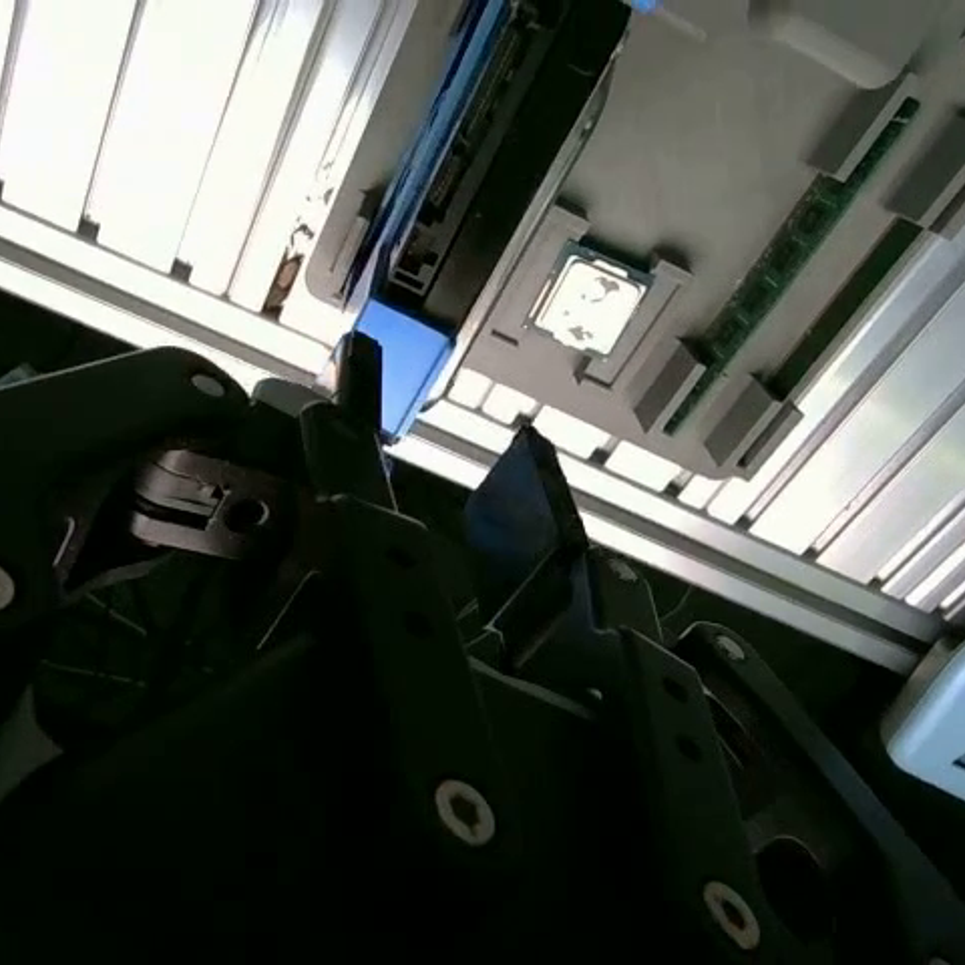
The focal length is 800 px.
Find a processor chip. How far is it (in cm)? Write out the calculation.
Position in the image: (586, 310)
Edges: (565, 345), (613, 263)
Size in the image = √((613 − 565)² + (345 − 263)²) = 95 px
True size ≈ 3.5 cm
Depth = focal length × true size / size in the image = 800 × 3.5 / 95 = 29.5 cm
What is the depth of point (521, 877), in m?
0.063
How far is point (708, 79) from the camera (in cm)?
27.4
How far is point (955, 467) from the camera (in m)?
0.352
